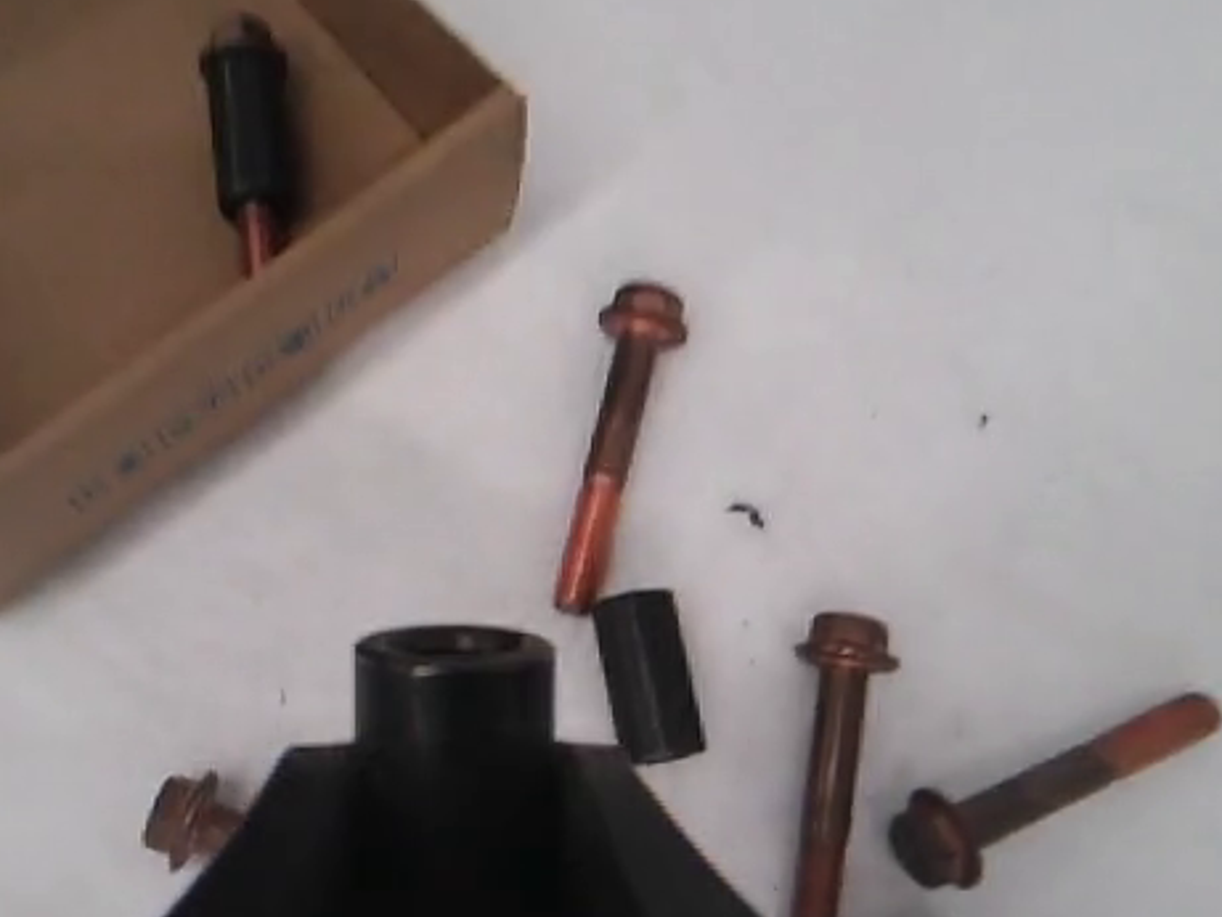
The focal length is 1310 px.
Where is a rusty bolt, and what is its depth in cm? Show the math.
Position in the image: (939, 836)
Endpoints: (896, 856), (1170, 757)
Apparent size = √((1170 − 896)² + (856 − 757)²) = 291 px
Actual size ≈ 5.6 cm
Distance = focal length × actual size / apparent size = 1310 × 5.6 / 291 = 25.2 cm
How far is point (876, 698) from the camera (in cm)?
26.1
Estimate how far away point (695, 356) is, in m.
0.280
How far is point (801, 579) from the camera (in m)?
0.267
